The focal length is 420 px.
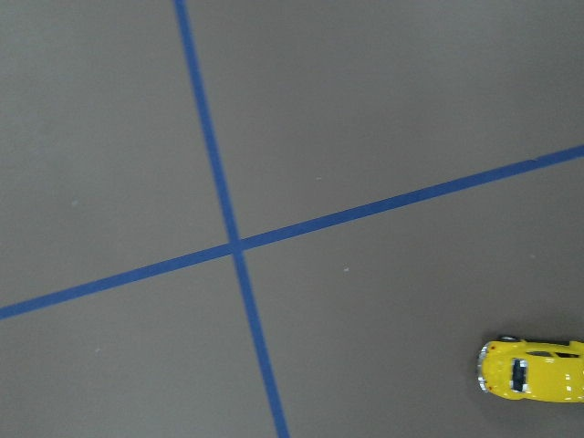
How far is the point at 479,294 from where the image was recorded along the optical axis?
360 millimetres

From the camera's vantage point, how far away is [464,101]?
0.361 metres

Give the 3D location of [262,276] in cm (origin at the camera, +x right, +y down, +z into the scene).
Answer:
(-2.5, 4.8, 36.4)

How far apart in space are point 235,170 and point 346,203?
0.099 meters

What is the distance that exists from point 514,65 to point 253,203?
252 millimetres

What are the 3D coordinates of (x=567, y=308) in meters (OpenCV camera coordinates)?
(0.234, 0.075, 0.359)

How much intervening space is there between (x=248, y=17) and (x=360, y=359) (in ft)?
1.013

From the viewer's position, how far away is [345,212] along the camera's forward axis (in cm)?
36.2

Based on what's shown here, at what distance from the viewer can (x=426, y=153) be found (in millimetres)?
361

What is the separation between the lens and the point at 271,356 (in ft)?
1.192

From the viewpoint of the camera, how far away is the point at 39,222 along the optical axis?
369 mm

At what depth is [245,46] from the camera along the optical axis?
0.365m

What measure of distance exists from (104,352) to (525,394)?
34.6 cm

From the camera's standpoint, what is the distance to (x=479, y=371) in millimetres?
355

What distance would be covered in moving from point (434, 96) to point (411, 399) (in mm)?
259

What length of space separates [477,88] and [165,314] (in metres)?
0.330

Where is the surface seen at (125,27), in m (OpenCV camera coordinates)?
(-0.145, -0.168, 0.369)

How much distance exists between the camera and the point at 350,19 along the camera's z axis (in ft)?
1.191
